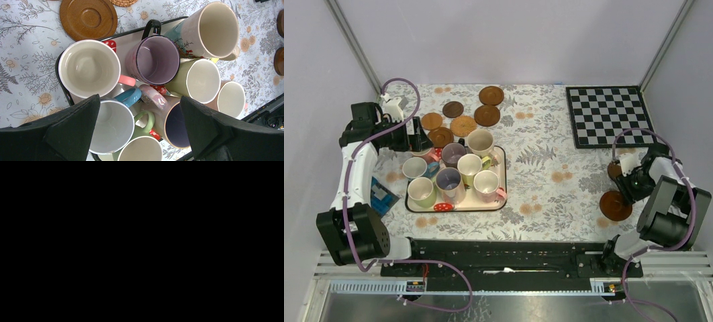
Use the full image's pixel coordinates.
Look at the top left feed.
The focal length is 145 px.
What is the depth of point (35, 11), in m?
0.26
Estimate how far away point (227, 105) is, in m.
0.32
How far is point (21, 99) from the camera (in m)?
0.26
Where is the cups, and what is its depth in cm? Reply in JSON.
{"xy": [88, 67], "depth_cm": 29.0}
